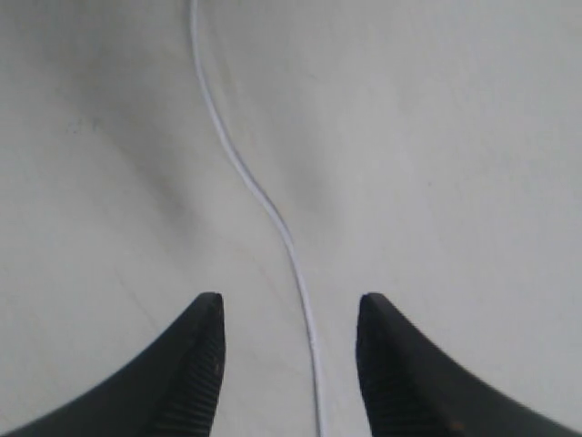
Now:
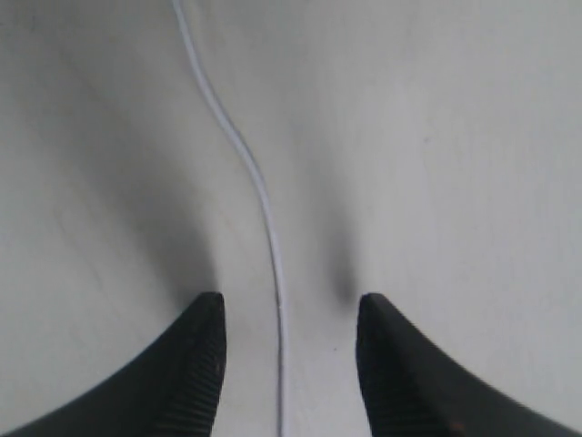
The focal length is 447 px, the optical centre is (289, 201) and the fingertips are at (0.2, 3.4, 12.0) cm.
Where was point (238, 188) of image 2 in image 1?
[267, 239]
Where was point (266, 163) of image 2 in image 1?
[290, 215]
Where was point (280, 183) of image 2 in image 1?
[303, 232]
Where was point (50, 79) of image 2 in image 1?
[111, 165]
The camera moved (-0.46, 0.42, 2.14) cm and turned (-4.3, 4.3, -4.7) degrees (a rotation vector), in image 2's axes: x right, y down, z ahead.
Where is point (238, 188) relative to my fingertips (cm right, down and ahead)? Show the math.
In image 1: (267, 239)
Lens distortion: small
Without the rotation = (267, 239) rotated by (4.3, -4.3, 4.7) degrees = (232, 202)
Parallax in y = 202 − 188 = 14 px
Pixels from centre = 202 − 201 = 1 px
Depth = (focal length × move down − pixels from centre × move ahead) ÷ parallax = (447 × 0.42 − 1 × 2.14) ÷ 14 = (187.74 − 2.14) ÷ 14 = 185.6 ÷ 14 = 13.3 cm
Right of the camera = (x − centre x) × depth ÷ focal length = (238 − 289) × 13.3 ÷ 447 = -1.5 cm
Down from the camera = (y − centre y) × depth ÷ focal length = (188 − 201) × 13.3 ÷ 447 = -0.4 cm
From the fingertips = (right, down, depth) − fingertips = (-1.5, -0.4, 13.3) − (0.2, 3.4, 12.0) = (-1.7, -3.8, 1.3) cm
Would the fingertips close on that exact spot? no
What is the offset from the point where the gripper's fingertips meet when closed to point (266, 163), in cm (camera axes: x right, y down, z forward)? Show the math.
In image 1: (290, 215)
Lens distortion: small
Without the rotation = (290, 215) rotated by (4.3, -4.3, 4.7) degrees = (257, 180)
Parallax in y = 180 − 163 = 17 px
Pixels from centre = 180 − 201 = -21 px
Depth = (focal length × move down − pixels from centre × move ahead) ÷ parallax = (447 × 0.42 − (-21) × 2.14) ÷ 17 = (187.74 − (-44.94)) ÷ 17 = 232.68 ÷ 17 = 13.7 cm
Right of the camera = (x − centre x) × depth ÷ focal length = (266 − 289) × 13.7 ÷ 447 = -0.7 cm
Down from the camera = (y − centre y) × depth ÷ focal length = (163 − 201) × 13.7 ÷ 447 = -1.2 cm
From the fingertips = (right, down, depth) − fingertips = (-0.7, -1.2, 13.7) − (0.2, 3.4, 12.0) = (-0.9, -4.6, 1.7) cm
Would the fingertips close on that exact spot? no
